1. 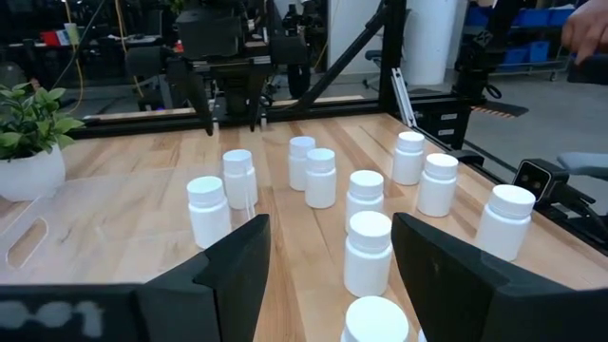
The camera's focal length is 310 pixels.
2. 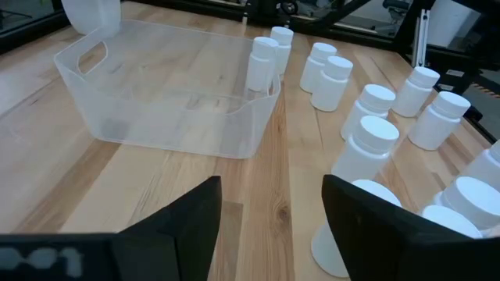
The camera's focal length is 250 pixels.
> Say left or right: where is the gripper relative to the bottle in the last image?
left
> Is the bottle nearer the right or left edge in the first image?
right
